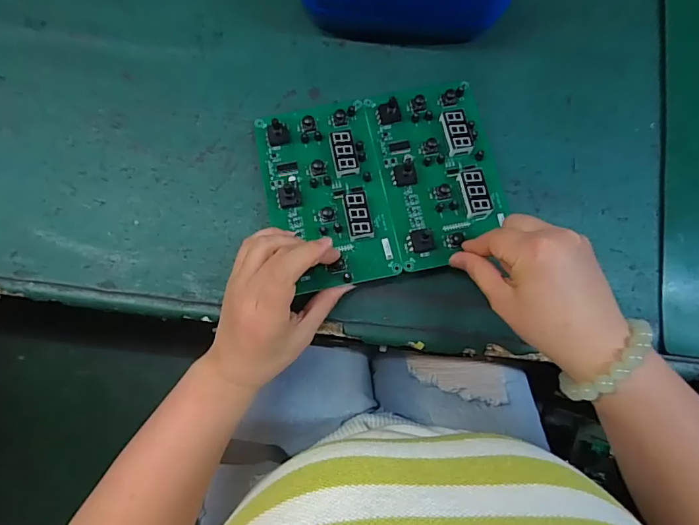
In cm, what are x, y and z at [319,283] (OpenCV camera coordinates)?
(-2.5, 1.7, 37.1)

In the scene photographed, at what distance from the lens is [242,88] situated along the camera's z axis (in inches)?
16.50

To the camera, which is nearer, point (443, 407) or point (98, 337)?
point (443, 407)

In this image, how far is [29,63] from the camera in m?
0.42

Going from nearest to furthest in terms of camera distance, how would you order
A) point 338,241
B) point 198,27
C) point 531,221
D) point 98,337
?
point 531,221
point 338,241
point 198,27
point 98,337

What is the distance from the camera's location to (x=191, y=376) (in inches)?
13.59

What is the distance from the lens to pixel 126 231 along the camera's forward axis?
39.9 cm

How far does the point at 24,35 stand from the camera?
1.372 feet

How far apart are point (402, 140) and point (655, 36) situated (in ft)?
0.89

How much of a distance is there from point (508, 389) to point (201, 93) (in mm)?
421

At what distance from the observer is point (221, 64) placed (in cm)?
42.3

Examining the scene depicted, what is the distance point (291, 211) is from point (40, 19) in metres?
0.31

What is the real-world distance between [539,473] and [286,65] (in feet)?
1.26

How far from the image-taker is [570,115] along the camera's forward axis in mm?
432

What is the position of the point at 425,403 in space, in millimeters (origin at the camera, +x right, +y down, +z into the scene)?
(79, 147, 473)

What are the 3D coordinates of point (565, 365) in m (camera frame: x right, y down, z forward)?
(0.141, 0.067, 0.296)

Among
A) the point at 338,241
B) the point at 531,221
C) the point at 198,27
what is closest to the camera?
the point at 531,221

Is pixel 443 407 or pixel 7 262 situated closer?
pixel 7 262

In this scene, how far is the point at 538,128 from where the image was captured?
0.43m

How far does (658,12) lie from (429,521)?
50.1cm

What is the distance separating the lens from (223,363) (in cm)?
34.1

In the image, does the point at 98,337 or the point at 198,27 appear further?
the point at 98,337

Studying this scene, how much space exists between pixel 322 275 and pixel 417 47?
244 millimetres
